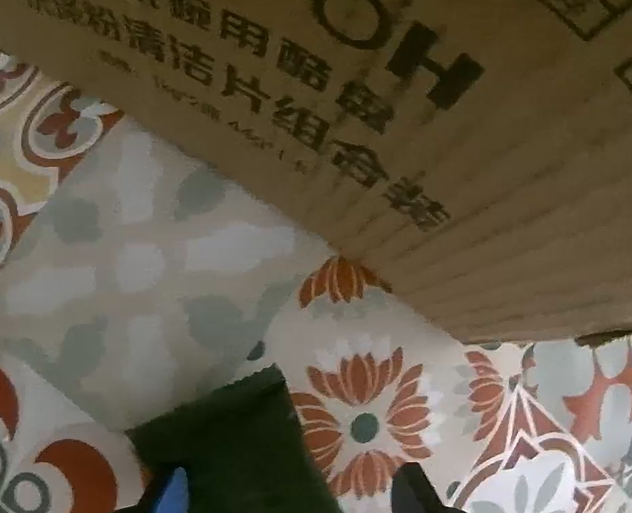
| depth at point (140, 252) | 12.9 cm |
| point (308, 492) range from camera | 10.9 cm |
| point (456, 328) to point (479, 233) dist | 5.5 cm |
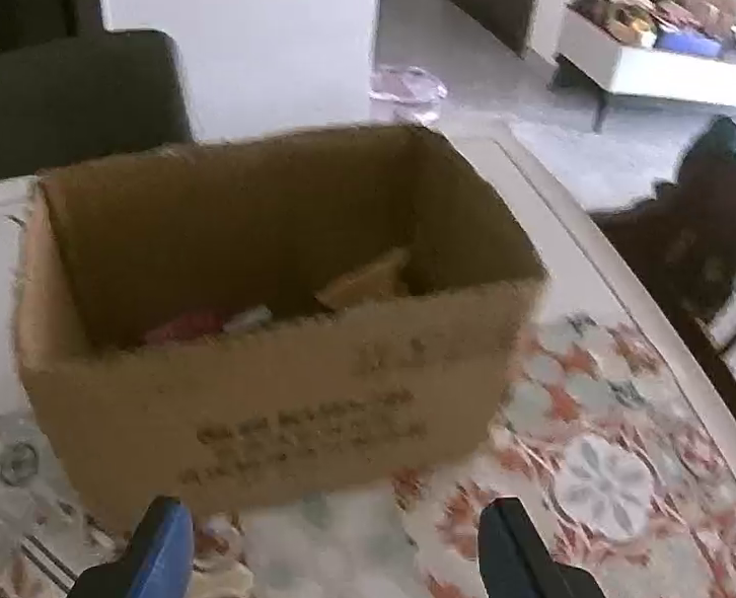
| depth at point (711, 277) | 65.1 cm |
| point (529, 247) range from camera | 28.3 cm |
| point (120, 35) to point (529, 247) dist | 49.7 cm |
